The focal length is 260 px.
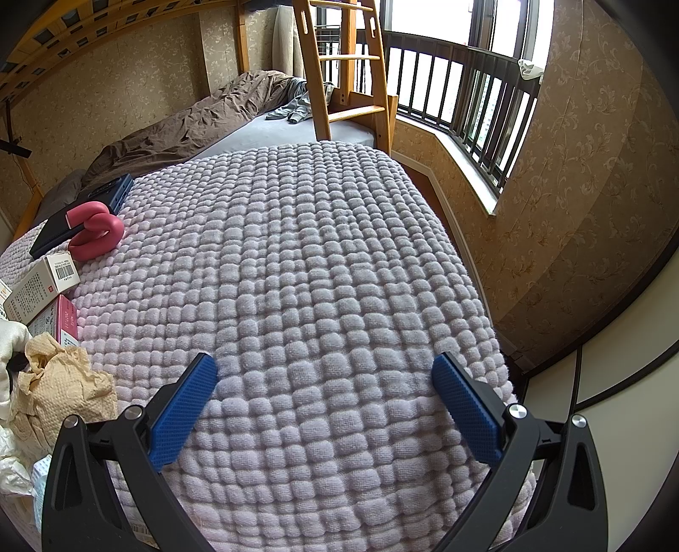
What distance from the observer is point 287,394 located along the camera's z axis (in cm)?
10.3

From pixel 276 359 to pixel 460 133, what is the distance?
1.83 metres

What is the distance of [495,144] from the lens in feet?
3.37

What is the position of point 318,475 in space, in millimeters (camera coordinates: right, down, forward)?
(-4, 72, 81)

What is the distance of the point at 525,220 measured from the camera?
724mm

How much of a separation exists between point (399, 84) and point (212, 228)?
2021mm

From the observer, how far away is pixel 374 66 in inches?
34.23

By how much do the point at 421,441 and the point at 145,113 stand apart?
250.2 centimetres

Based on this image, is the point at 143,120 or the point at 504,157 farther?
the point at 143,120

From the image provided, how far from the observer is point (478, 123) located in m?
1.11

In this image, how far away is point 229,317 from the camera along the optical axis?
0.12m

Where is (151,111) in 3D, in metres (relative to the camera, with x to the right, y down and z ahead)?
(-1.461, -1.450, 1.416)

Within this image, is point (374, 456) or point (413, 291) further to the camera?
point (413, 291)

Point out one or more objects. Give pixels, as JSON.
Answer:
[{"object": "red hand grip", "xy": [93, 234]}, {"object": "wooden ladder", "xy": [339, 63]}, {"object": "white box", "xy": [40, 284]}, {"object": "pink-edged box", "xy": [64, 323]}]

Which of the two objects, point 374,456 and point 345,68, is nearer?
point 374,456

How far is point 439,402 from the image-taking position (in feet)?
0.32

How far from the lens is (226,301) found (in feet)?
0.41

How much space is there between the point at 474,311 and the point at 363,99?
137.5 cm
